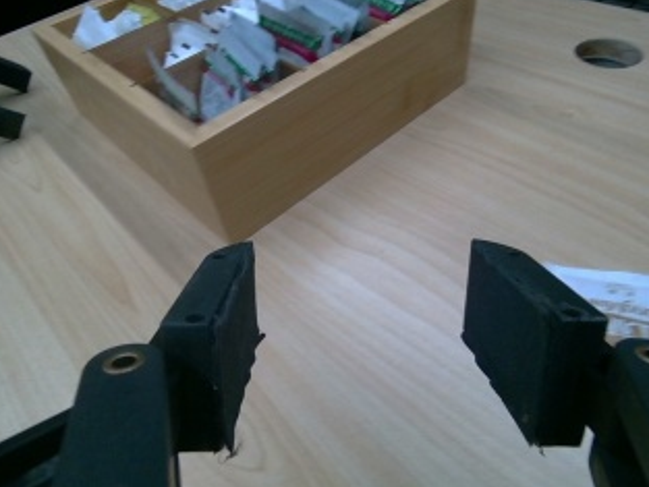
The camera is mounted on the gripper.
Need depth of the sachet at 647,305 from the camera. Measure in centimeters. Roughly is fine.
22
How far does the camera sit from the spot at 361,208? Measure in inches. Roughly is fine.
11
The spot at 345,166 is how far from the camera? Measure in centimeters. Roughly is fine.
30
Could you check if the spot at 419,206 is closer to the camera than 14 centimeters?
no
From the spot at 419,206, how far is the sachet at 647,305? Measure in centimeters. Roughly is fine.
13
